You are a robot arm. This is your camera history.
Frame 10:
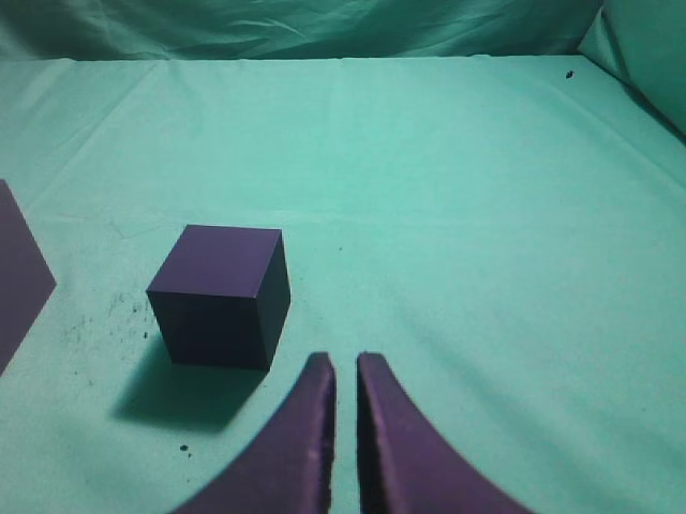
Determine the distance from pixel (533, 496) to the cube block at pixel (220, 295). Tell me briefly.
Estimated: 16.0 centimetres.

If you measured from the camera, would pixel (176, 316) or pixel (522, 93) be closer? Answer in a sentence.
Pixel (176, 316) sits closer.

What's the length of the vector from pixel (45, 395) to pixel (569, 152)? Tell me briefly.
About 44.1 centimetres, straight-line.

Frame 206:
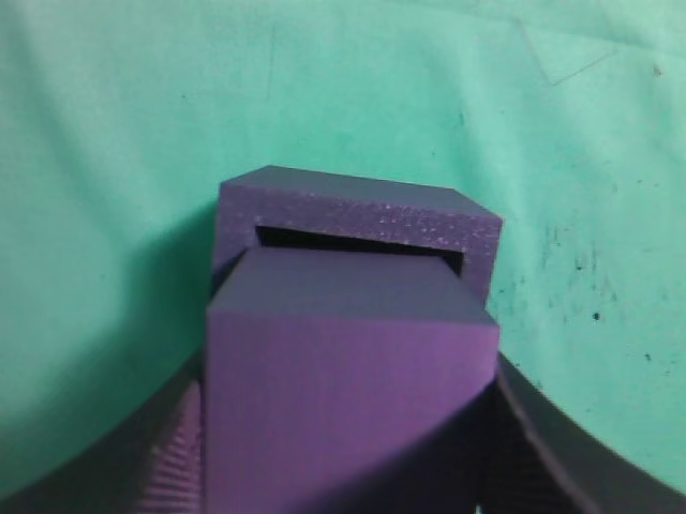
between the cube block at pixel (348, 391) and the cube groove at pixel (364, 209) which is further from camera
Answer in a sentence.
The cube groove, it's more distant.

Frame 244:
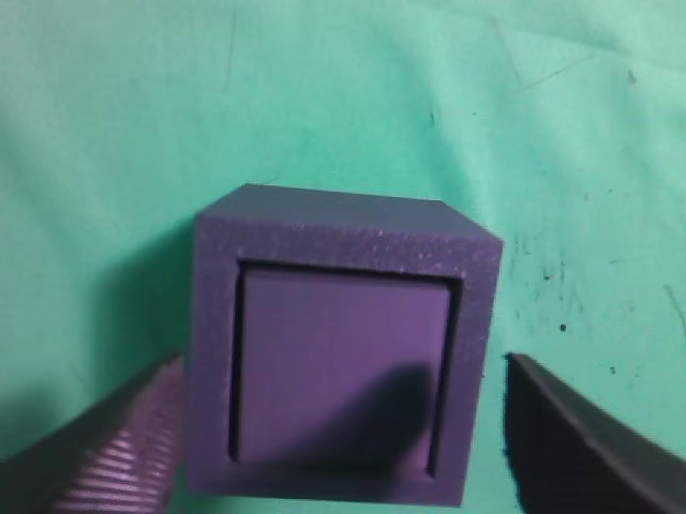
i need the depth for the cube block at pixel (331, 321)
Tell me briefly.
Close to 14.4 centimetres.

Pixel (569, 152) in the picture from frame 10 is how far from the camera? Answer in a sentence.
That's 47.9 centimetres.

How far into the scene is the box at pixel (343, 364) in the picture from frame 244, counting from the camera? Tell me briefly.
About 14.6 centimetres from the camera.

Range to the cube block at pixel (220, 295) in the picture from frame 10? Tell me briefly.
About 24.8 centimetres.

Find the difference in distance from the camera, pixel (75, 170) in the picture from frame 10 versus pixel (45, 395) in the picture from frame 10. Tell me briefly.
By about 18.9 centimetres.

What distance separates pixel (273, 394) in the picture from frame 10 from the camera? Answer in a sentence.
I'd estimate 26.0 centimetres.

